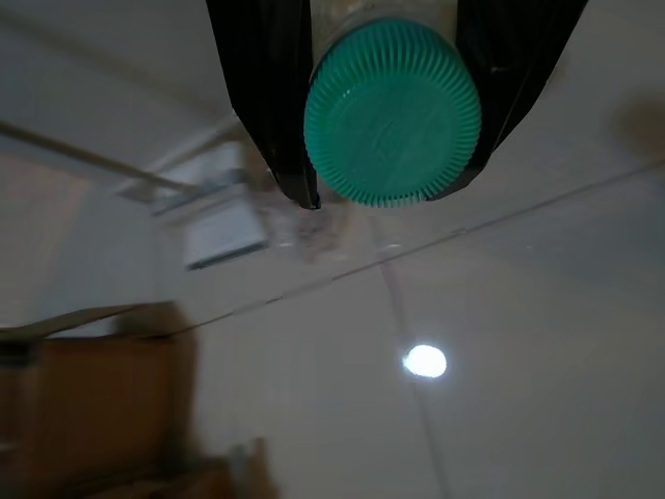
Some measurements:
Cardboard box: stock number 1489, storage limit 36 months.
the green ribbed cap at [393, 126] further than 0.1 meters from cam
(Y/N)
N

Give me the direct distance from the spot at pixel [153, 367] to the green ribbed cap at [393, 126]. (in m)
They're about 0.899 meters apart.

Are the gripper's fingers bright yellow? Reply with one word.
No

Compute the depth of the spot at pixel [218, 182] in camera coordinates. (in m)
0.802 meters, roughly.

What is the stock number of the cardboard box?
Stock number 1489

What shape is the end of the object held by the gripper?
It is round, like a disc with a ridged edge.

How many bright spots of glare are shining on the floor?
There is one bright spot of glare on the floor.

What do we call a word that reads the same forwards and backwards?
A word that reads the same both ways is called a palindrome.

